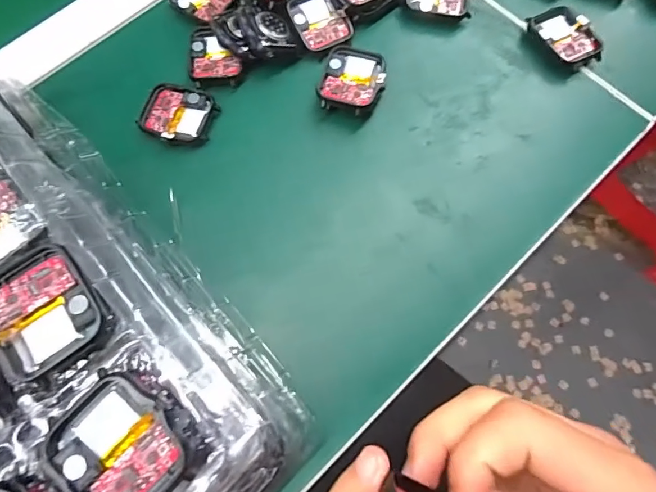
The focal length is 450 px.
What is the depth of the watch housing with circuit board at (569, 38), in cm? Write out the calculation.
Opposite edges: (544, 11), (597, 61)
Actual span ~ 4.9 cm
Apparent span = sqrt((597 - 544)**2 + (61 - 11)**2) = 73 px
Depth = focal length * actual span / apparent span = 450 * 4.9 / 73 = 30.2 cm
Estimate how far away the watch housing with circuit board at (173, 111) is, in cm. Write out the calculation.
Opposite edges: (145, 101), (211, 126)
Actual span ~ 4.5 cm
Apparent span = sqrt((211 - 145)**2 + (126 - 101)**2) = 71 px
Depth = focal length * actual span / apparent span = 450 * 4.5 / 71 = 28.5 cm
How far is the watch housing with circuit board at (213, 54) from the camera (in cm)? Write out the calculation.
Opposite edges: (208, 27), (208, 86)
Actual span ~ 3.9 cm
Apparent span = 86 - 27 = 59 px
Depth = focal length * actual span / apparent span = 450 * 3.9 / 59 = 29.7 cm
